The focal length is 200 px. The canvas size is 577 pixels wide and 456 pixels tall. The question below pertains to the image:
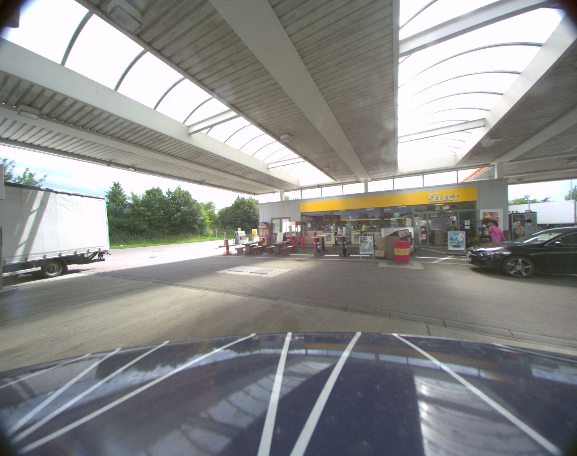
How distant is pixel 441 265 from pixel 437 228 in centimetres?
548

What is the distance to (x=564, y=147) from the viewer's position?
931 centimetres

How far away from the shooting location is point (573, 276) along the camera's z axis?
5396 mm

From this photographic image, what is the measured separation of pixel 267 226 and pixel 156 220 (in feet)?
65.2

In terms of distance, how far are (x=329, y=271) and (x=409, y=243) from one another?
5210 millimetres

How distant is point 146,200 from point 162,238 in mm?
5686

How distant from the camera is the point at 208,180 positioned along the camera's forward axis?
13.7 metres

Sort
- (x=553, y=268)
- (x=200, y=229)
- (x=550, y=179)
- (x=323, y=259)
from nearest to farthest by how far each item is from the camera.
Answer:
1. (x=553, y=268)
2. (x=323, y=259)
3. (x=550, y=179)
4. (x=200, y=229)

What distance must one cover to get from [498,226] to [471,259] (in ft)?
14.1

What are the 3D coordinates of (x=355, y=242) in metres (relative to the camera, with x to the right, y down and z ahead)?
(5.02, 1.10, 15.42)

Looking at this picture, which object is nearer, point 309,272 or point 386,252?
point 309,272

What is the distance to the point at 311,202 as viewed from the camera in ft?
55.4

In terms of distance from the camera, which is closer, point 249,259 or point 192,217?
point 249,259

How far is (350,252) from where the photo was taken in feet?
44.2

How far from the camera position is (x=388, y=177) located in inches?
559

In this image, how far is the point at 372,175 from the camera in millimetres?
13600

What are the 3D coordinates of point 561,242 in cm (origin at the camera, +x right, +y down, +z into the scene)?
(756, 41, 561)

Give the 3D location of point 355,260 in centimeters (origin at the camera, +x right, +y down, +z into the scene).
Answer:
(338, 166, 1030)

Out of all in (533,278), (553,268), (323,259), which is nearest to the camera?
(553,268)

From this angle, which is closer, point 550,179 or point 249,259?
point 249,259

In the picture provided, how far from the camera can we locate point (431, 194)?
13.0m

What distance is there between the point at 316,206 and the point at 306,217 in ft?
9.20

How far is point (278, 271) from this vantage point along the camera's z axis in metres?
8.43
